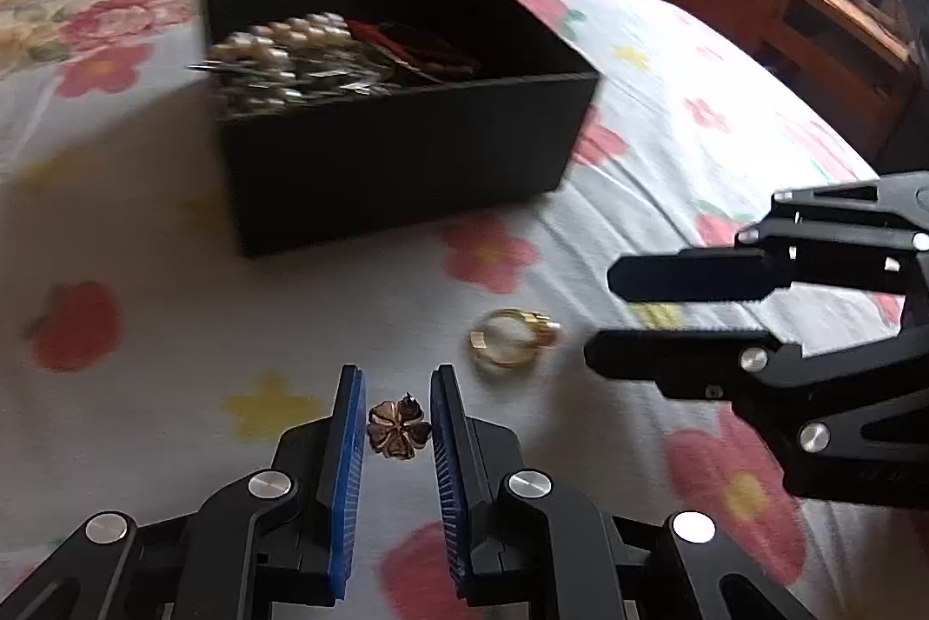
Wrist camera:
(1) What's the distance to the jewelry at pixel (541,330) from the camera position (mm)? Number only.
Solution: 158
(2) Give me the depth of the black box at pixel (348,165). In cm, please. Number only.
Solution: 15.8
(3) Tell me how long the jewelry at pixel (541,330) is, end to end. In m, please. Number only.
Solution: 0.028
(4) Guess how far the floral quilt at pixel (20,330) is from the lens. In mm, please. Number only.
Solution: 145
